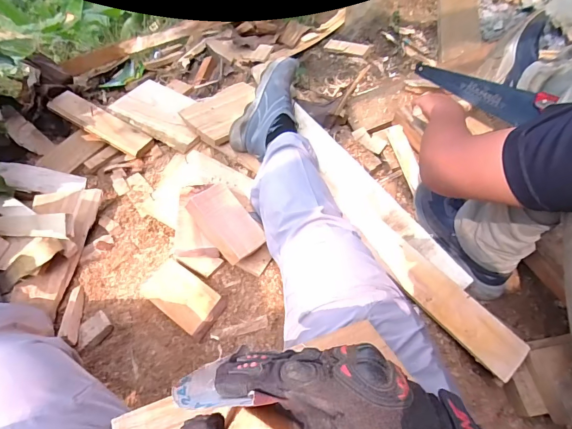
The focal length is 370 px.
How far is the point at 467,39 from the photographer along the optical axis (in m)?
1.197

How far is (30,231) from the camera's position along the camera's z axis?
2.748 feet

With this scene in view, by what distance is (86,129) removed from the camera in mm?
1072

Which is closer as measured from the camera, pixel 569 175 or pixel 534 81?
pixel 569 175

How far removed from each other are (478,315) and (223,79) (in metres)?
1.056

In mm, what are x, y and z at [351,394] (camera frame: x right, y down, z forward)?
(43, 117, 242)

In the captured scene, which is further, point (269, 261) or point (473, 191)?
point (269, 261)

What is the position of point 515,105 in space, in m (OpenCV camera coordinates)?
(0.527, -0.250, 0.856)

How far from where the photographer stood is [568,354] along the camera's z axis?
664mm

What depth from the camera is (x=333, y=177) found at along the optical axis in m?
0.939

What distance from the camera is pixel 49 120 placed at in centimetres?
112.8

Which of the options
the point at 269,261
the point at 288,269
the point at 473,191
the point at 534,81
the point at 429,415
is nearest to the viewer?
the point at 429,415

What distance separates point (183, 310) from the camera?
0.714 metres

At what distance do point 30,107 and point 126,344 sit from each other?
2.789 ft

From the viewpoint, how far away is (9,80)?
1.421m

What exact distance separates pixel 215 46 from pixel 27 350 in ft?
4.125

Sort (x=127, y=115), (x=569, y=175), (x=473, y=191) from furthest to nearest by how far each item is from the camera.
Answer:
(x=127, y=115) > (x=473, y=191) > (x=569, y=175)

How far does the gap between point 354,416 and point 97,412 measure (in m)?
0.301

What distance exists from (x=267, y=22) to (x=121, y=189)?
0.922 m

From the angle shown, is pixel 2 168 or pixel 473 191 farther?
pixel 2 168

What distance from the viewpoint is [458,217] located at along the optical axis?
802 mm

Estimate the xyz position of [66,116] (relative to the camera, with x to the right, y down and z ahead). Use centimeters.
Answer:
(-65.2, -29.2, 110.2)

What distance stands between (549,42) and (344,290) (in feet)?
4.008
